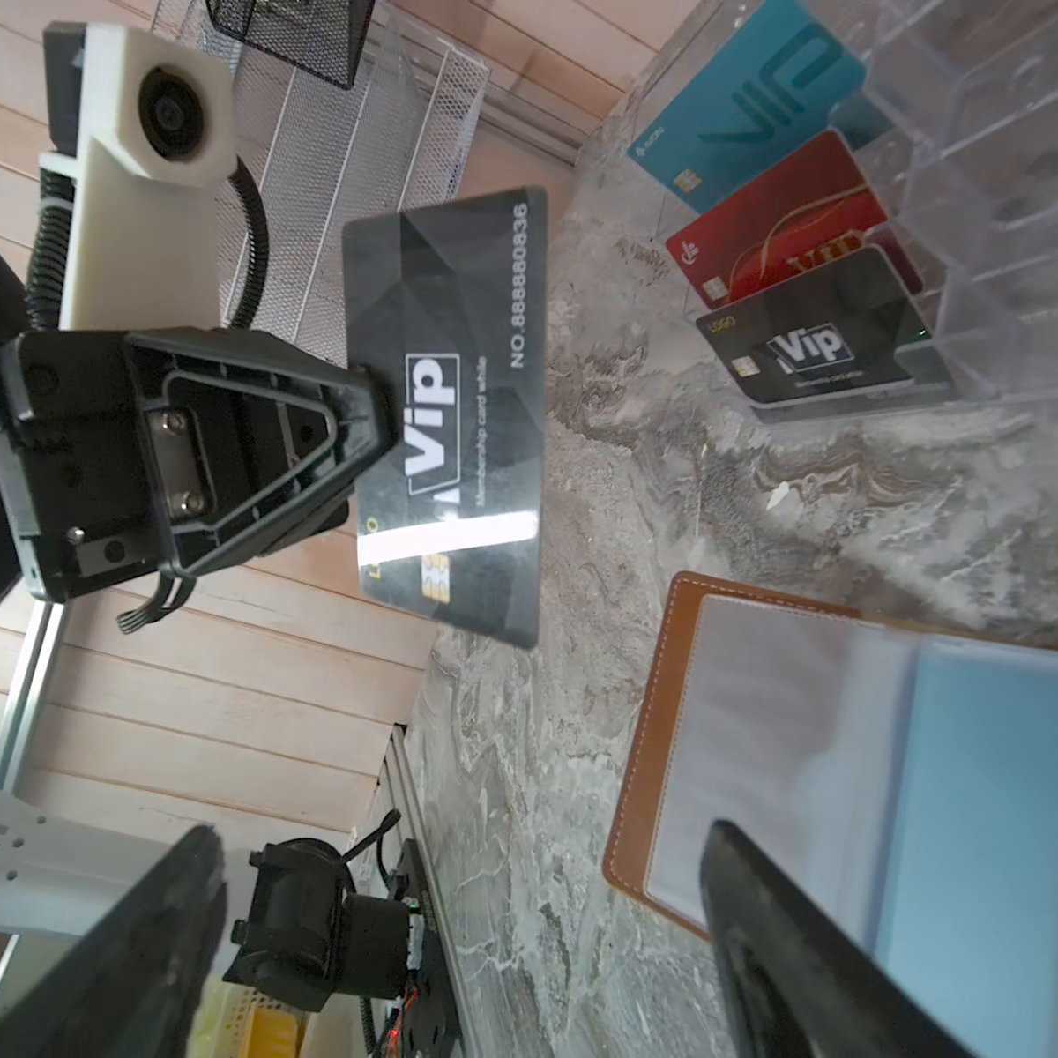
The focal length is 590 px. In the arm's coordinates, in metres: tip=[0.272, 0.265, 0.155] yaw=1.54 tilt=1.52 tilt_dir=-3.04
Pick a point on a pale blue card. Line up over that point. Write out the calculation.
Pale blue card: at (1025, 825)
Where the gripper would land: (1044, 982)
Offset right in the picture: about 0.016 m (as if seen from straight overhead; perspective puts the point's pixel left of the landing spot)
Offset up in the picture: about 0.023 m
Picture right, in the arm's axes = (cos(yaw), sin(yaw)) = (cos(1.54), sin(1.54)) = (0.031, 1.000)
Picture up, in the arm's axes = (-sin(yaw), cos(yaw)) = (-1.000, 0.031)
Move = offset right * picture right + offset up * picture up = 0.016 * (0.031, 1.000) + 0.023 * (-1.000, 0.031) = (-0.023, 0.017) m
Target = tip + move = (0.272, 0.265) + (-0.023, 0.017) = (0.249, 0.282) m
Distance to move = sqrt((-0.023)^2 + 0.017^2) = 0.029 m
Lined up before moving (within 0.02 m)? 0.029 >= 0.02, so no
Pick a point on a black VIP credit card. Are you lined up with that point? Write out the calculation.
Black VIP credit card: at (448, 413)
Where the gripper would land: (1044, 982)
Offset right in the picture: about 0.037 m (as if seen from straight overhead; perspective puts the point's pixel left of the landing spot)
Offset up in the picture: about 0.067 m
Picture right, in the arm's axes = (cos(yaw), sin(yaw)) = (cos(1.54), sin(1.54)) = (0.031, 1.000)
Picture up, in the arm's axes = (-sin(yaw), cos(yaw)) = (-1.000, 0.031)
Move = offset right * picture right + offset up * picture up = 0.037 * (0.031, 1.000) + 0.067 * (-1.000, 0.031) = (-0.066, 0.039) m
Target = tip + move = (0.272, 0.265) + (-0.066, 0.039) = (0.206, 0.304) m
Distance to move = sqrt((-0.066)^2 + 0.039^2) = 0.077 m
Lined up (within 0.02 m)? 0.077 >= 0.02, so no
